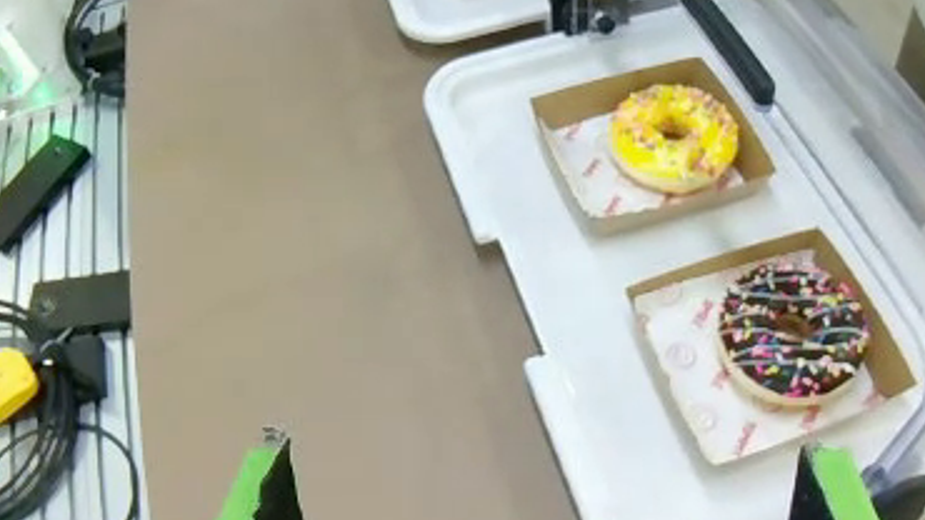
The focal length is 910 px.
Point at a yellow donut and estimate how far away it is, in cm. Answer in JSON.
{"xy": [671, 133], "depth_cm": 65.6}
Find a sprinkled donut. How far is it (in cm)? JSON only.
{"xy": [793, 323], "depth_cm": 52.7}
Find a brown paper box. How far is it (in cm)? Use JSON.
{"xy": [578, 103], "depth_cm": 68.5}
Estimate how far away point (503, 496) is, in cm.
51.9
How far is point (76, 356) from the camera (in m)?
0.75
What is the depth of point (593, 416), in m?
0.54
